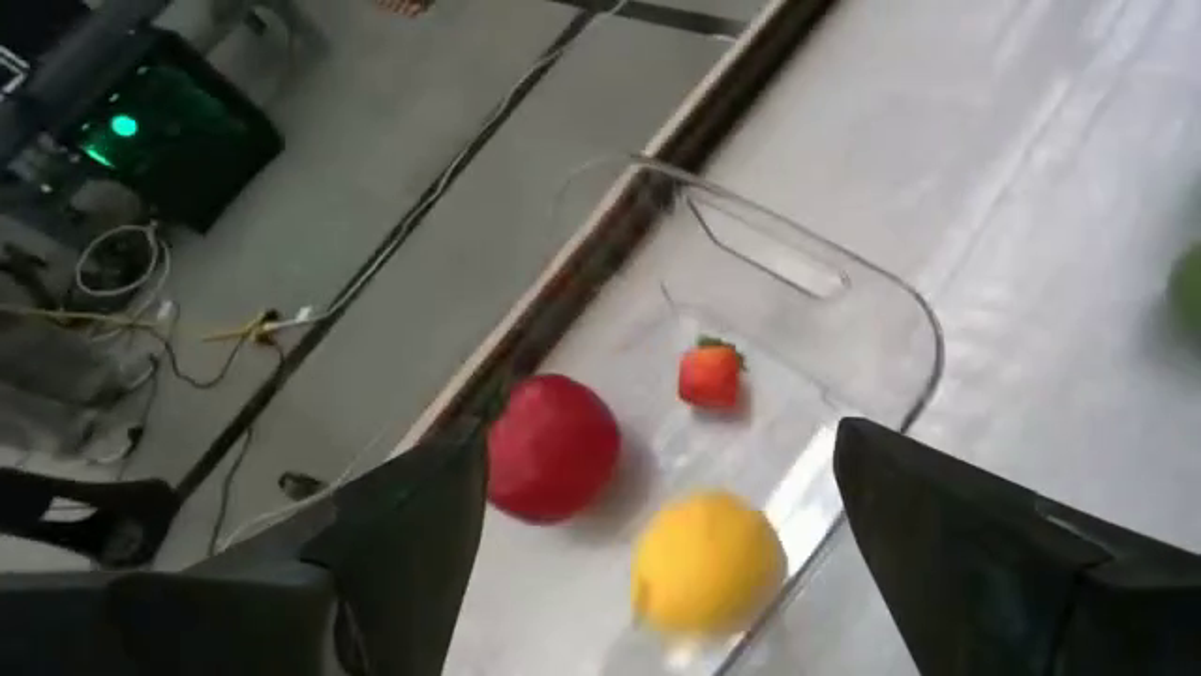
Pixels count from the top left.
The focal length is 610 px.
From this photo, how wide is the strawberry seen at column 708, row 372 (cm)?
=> 3.3 centimetres
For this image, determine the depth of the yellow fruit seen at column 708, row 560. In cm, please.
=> 24.9 centimetres
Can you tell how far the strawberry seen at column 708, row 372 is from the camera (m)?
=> 0.307 metres
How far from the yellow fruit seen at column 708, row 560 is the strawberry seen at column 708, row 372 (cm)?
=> 9.5 centimetres
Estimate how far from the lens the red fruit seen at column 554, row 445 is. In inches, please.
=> 11.3 inches
